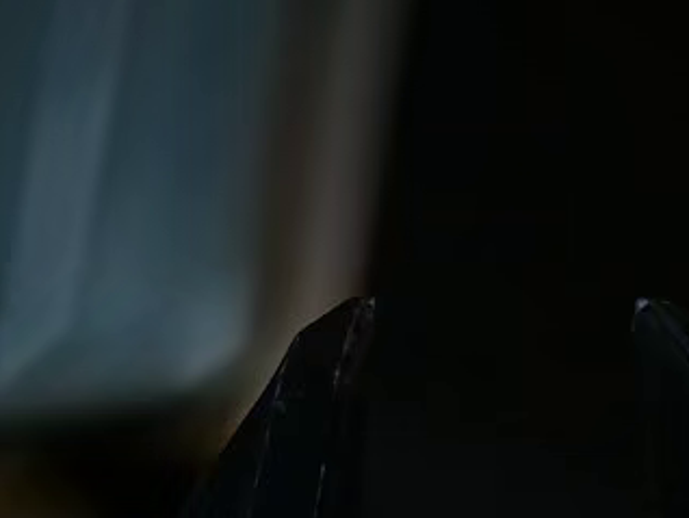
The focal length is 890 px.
point column 313, row 371 z-depth (cm):
8.8
point column 317, row 506 z-depth (cm):
7.4
point column 284, row 475 z-depth (cm):
7.6
point column 341, row 460 z-depth (cm):
7.9
point column 304, row 434 z-depth (cm):
8.0
point column 317, row 486 z-depth (cm):
7.5
